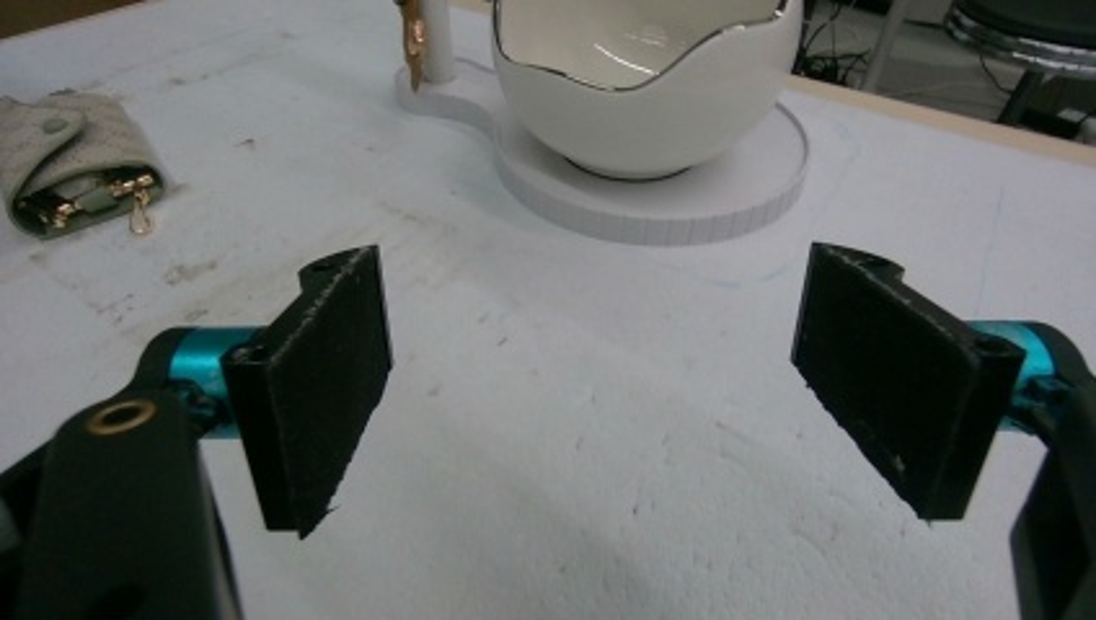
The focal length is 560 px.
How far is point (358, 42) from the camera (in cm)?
43.7
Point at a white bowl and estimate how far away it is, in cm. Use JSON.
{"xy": [670, 83], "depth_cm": 20.7}
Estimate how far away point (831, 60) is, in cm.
180.4
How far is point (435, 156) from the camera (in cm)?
31.0
